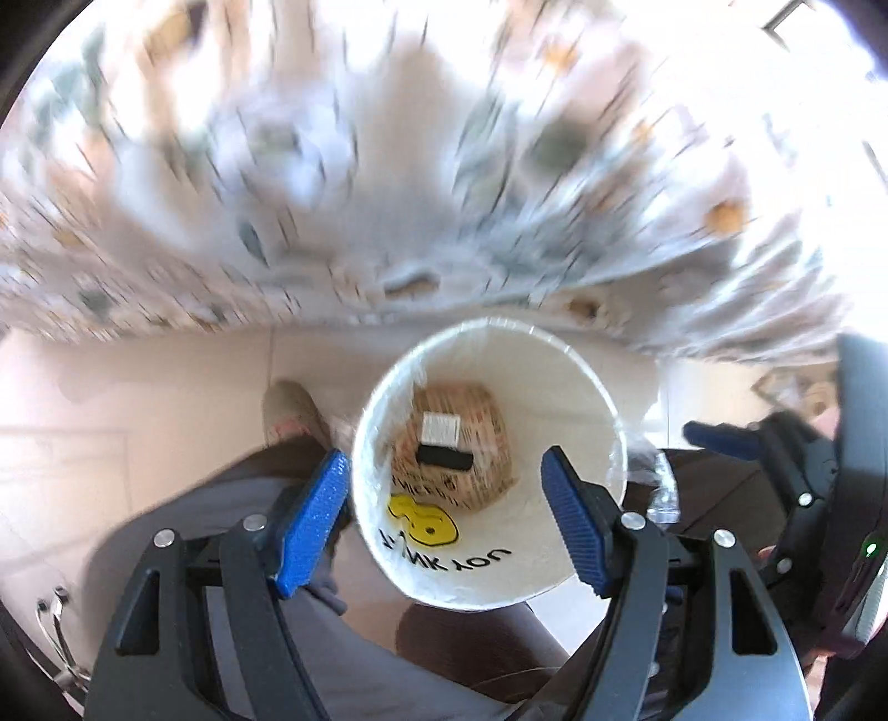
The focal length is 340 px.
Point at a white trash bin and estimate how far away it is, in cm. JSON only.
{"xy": [555, 421], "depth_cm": 37.3}
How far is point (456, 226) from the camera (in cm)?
11.5
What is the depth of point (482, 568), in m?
0.315
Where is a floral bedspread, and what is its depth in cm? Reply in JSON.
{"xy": [388, 194], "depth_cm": 9.8}
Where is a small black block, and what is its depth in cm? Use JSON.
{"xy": [444, 458], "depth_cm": 51.5}
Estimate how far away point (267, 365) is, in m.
0.515
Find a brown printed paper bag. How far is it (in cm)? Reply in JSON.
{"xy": [472, 443], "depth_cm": 53.0}
